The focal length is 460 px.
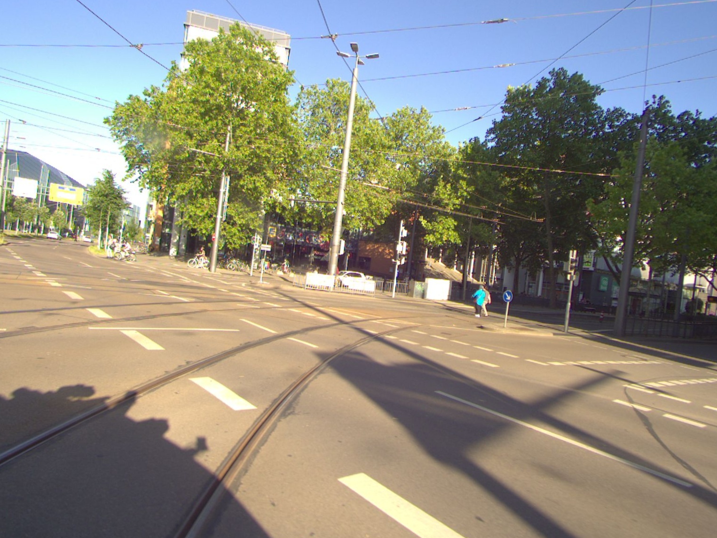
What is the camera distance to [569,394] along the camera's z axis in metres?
7.47

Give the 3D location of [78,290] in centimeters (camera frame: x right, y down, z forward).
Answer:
(-799, 58, 1325)

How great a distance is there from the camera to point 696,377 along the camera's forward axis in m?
12.2

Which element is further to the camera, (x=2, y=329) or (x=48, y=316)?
(x=48, y=316)

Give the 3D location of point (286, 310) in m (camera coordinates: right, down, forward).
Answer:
(-2.28, 1.27, 14.60)

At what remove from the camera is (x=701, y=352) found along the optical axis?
20.3 m

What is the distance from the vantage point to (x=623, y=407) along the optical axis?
7134 mm

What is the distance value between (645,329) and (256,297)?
65.5 ft

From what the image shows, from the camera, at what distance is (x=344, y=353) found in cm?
839

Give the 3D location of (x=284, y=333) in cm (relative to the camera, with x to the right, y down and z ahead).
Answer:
(-159, 134, 993)

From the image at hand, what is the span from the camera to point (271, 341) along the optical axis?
28.7 ft

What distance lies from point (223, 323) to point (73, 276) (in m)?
10.8

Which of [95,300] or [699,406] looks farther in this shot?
[95,300]

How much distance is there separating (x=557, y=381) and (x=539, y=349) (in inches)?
188

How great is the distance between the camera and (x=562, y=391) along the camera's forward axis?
7546 millimetres

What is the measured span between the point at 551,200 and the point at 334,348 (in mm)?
37271

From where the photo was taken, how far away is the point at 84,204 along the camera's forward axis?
6097 centimetres

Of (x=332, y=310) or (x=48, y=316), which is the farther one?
(x=332, y=310)

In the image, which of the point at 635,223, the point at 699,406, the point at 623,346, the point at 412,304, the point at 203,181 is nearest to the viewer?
the point at 699,406

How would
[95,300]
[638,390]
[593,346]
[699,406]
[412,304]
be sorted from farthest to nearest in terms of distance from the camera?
[412,304]
[593,346]
[95,300]
[638,390]
[699,406]

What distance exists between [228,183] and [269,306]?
24805 millimetres

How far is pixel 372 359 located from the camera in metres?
8.15

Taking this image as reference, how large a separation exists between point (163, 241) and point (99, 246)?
1118 cm
